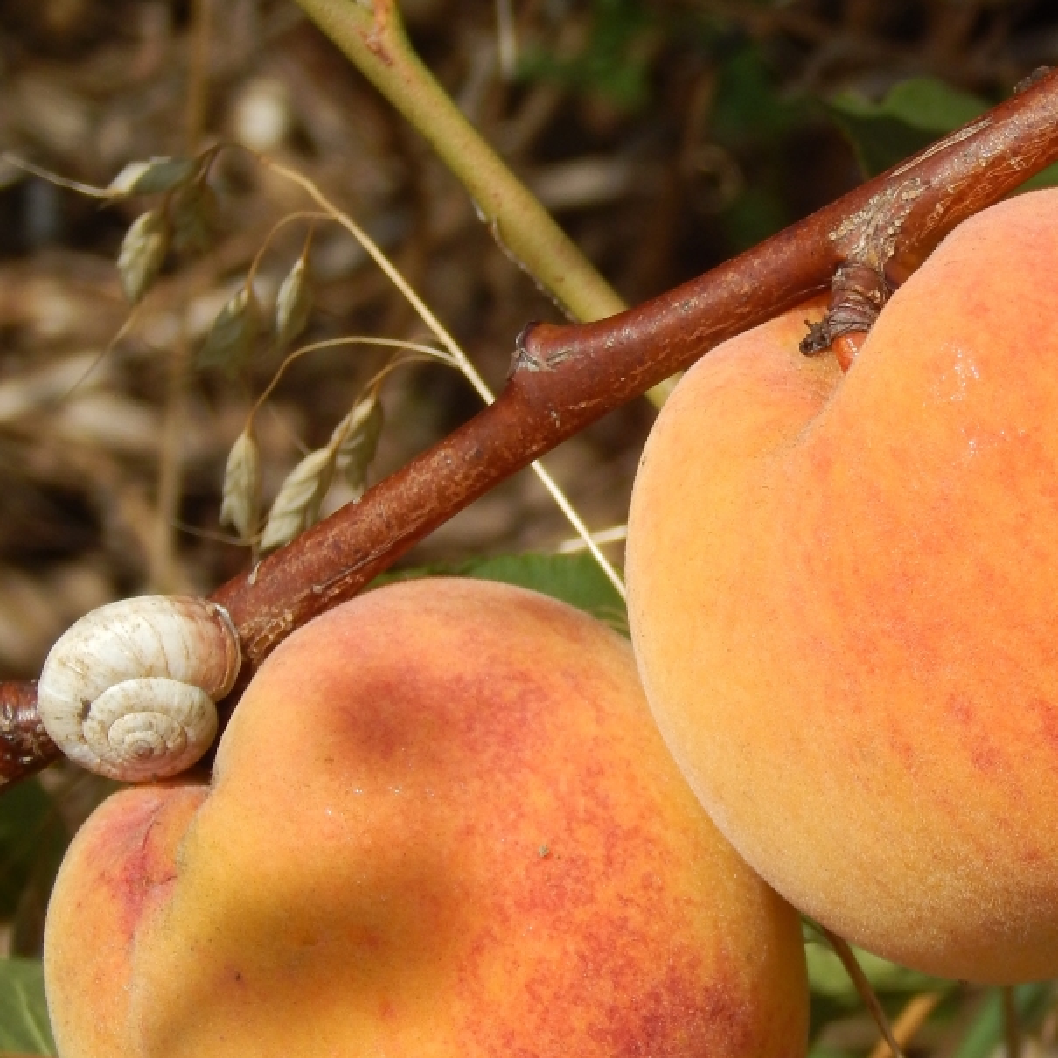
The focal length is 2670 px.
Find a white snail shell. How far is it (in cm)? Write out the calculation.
Location: (140, 686)
Edge pixels: (58, 745), (229, 619)
Span in pixels = sqrt((229 - 58)^2 + (745 - 619)^2) = 212 px
True span: about 1.9 cm
Depth = focal length * true span / span in pixels = 2670 * 1.9 / 212 = 23.9 cm
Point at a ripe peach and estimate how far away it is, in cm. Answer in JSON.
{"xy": [1027, 588], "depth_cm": 20.4}
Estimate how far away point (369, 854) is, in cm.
22.1
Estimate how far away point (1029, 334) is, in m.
0.210
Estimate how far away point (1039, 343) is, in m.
0.209
